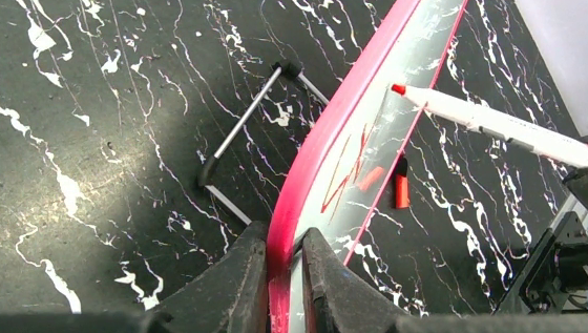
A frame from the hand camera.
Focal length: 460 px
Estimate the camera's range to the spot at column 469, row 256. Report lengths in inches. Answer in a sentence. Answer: Looking through the camera, the spot at column 469, row 256 is about 20.4 inches away.
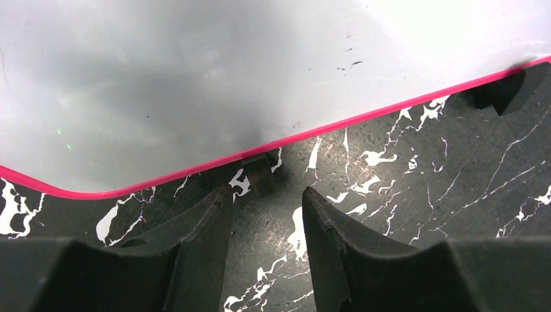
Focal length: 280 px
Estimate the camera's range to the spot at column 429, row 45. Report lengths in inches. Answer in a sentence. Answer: Looking through the camera, the spot at column 429, row 45 is about 4.6 inches away.
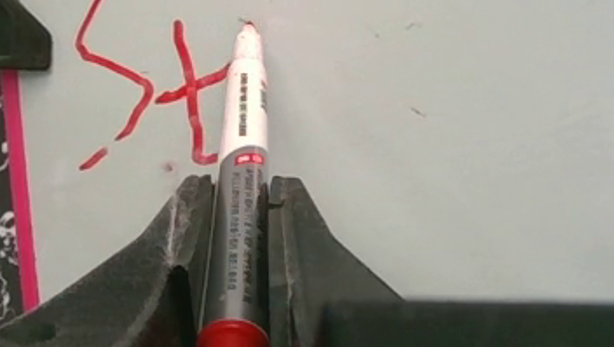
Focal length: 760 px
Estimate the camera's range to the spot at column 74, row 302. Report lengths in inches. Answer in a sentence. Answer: Looking through the camera, the spot at column 74, row 302 is about 3.4 inches away.
